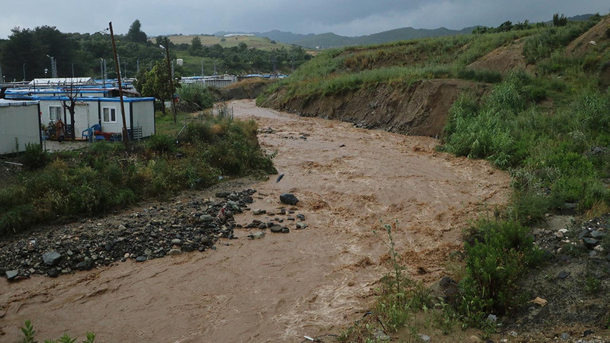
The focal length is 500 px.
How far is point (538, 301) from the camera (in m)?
8.35
